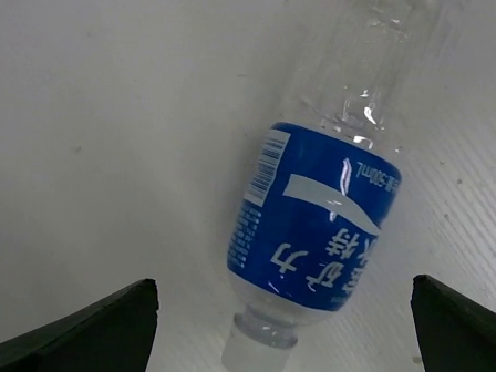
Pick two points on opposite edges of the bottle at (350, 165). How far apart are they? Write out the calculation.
Real size ≈ 6.1 cm
Opposite edges: (266, 135), (399, 184)
Size in the image = √((399 - 266)² + (184 - 135)²) = 142 px
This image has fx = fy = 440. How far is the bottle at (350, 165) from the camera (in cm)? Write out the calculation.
Distance = focal length × real size / size in the image = 440 × 6.1 / 142 = 18.9 cm
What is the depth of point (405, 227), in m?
0.233
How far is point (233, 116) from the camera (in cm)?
23.5
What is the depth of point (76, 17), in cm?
23.7
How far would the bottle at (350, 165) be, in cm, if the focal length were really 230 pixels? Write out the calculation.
Distance = focal length × real size / size in the image = 230 × 6.1 / 142 = 9.9 cm
